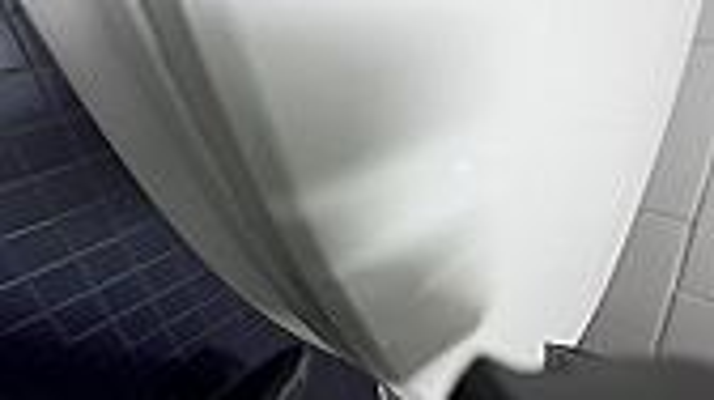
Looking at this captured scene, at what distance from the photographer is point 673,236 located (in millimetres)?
377

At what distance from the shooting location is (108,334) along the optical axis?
0.518 m

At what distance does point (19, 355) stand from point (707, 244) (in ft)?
2.484

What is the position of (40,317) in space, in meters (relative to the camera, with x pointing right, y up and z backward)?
(-0.380, -0.129, -0.461)

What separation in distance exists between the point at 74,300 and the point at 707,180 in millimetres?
703

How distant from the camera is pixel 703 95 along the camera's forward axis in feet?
1.053

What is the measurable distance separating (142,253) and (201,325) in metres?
0.161

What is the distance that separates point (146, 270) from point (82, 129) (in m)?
0.201

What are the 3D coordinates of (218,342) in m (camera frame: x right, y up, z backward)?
(-0.225, -0.222, -0.643)

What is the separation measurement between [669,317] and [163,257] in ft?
2.079

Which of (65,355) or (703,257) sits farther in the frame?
(65,355)

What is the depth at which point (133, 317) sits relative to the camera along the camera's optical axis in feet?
1.762

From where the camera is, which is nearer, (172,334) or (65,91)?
(65,91)

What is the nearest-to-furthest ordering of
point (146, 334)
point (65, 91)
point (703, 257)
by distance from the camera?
point (703, 257) → point (65, 91) → point (146, 334)

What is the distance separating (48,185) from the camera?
0.439 m

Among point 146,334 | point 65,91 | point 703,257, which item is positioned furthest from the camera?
point 146,334

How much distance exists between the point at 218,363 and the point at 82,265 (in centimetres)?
23.6

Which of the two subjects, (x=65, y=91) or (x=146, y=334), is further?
(x=146, y=334)

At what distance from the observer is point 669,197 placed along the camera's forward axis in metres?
0.367

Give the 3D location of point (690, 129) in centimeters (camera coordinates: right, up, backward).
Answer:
(30.0, 7.2, -33.5)

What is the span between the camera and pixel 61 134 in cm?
43.7

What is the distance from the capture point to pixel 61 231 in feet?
1.501

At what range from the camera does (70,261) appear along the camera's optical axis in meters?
0.470
